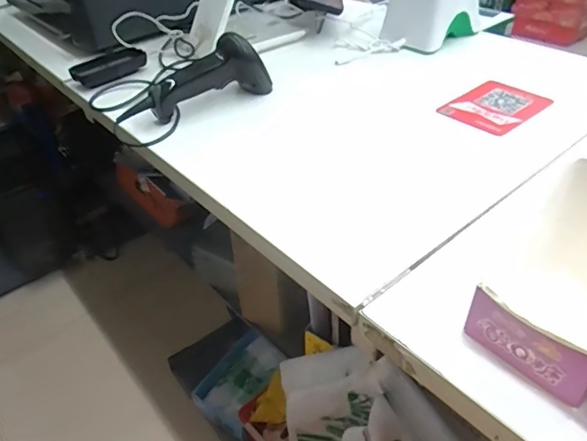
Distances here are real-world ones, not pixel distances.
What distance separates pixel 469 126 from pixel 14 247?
1301 mm

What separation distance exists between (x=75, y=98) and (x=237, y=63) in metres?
0.280

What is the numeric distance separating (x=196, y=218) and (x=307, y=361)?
507 millimetres

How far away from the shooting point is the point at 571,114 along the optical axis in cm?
59.6

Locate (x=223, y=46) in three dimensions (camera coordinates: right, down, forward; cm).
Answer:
(-9.0, -22.3, 63.2)

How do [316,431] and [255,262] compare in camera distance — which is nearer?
[316,431]

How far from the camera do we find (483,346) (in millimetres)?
353

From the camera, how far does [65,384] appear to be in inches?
52.67

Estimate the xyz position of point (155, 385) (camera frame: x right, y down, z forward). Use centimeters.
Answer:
(-49.6, 59.1, 176.0)

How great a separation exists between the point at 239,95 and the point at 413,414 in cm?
45.7

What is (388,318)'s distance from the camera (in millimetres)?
395

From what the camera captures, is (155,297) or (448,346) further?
(155,297)

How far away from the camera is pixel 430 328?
40.5 centimetres

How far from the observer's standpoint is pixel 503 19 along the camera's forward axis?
0.903 metres

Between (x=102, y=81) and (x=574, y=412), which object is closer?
(x=574, y=412)

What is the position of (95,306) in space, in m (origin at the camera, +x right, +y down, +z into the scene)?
(-0.645, 0.278, 1.586)

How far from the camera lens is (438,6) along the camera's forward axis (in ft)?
2.406

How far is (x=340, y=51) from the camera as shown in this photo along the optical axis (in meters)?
0.798

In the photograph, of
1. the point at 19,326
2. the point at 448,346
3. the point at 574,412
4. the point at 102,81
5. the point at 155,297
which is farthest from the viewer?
the point at 155,297

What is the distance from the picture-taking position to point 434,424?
548 millimetres

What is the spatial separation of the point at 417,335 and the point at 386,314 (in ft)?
0.102

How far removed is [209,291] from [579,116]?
129.9 centimetres

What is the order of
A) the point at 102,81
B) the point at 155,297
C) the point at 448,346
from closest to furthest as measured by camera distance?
the point at 448,346 < the point at 102,81 < the point at 155,297
